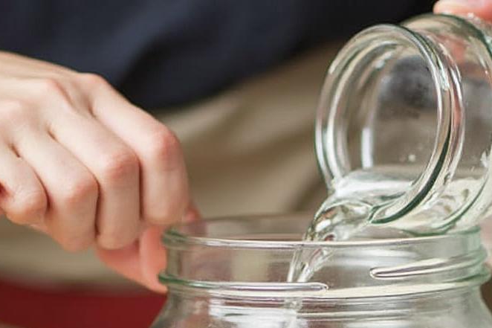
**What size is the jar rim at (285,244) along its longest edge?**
10 cm

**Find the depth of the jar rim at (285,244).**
60 cm

